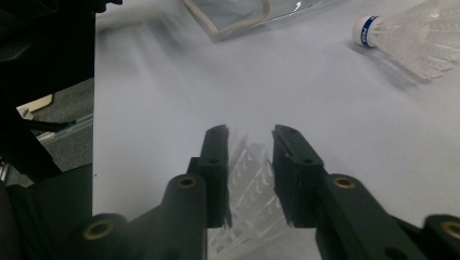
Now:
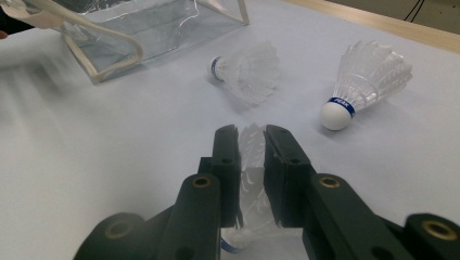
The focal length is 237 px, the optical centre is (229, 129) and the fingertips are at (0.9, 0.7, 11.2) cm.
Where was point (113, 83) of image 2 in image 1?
[234, 43]
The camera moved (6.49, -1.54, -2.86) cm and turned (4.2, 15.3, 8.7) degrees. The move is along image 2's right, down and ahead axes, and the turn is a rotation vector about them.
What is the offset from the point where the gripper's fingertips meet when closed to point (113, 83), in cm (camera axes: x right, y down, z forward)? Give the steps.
In image 1: (234, 43)
Lens distortion: small
With the camera's turn undone = (234, 43) rotated by (-4.2, -15.3, -8.7) degrees = (158, 64)
Parallax in x = 158 - 113 = 45 px
Pixels from centre = 158 - 229 = -71 px
Depth = (focal length × move right - pixels from centre × move ahead) / parallax = (237 × 6.49 - (-71) × (-2.86)) / 45 = (1538.13 - 203.06) / 45 = 1335.07 / 45 = 29.7 cm
Right of the camera ≈ -14.8 cm
Down from the camera ≈ -5.8 cm
Offset = (right, down, depth) - fingertips = (-14.8, -5.8, 29.7) - (0.9, 0.7, 11.2) = (-15.7, -6.5, 18.5) cm
Between the fingers? no
